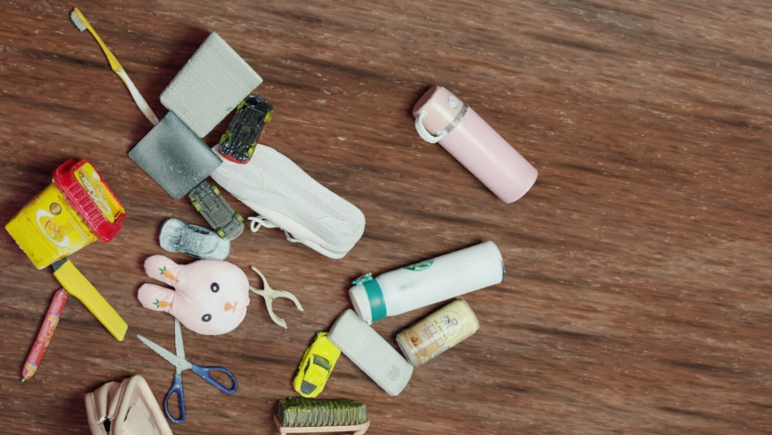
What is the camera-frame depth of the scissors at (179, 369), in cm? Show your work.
Edges: (141, 334), (178, 423)
Real span across the view ≈ 14.3 cm
Apparent span = √((178 - 141)² + (423 - 334)²) = 96 px
Focal length ≈ 820 px
Distance from the camera = focal length × real span / apparent span = 820 × 14.3 / 96 = 122.1 cm
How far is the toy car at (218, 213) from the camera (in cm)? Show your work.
Edges: (195, 185), (238, 236)
Real span across the view ≈ 9.3 cm
Apparent span = √((238 - 195)² + (236 - 185)²) = 67 px
Distance from the camera = focal length × real span / apparent span = 820 × 9.3 / 67 = 113.8 cm
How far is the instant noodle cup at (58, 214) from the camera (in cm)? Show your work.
Edges: (21, 250), (107, 184)
Real span across the view ≈ 14.5 cm
Apparent span = √((107 - 21)² + (250 - 184)²) = 108 px
Distance from the camera = focal length × real span / apparent span = 820 × 14.5 / 108 = 110.1 cm
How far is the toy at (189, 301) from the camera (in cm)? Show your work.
Edges: (137, 294), (249, 294)
Real span across the view ≈ 16.1 cm
Apparent span = 249 - 137 = 112 px
Distance from the camera = focal length × real span / apparent span = 820 × 16.1 / 112 = 117.9 cm
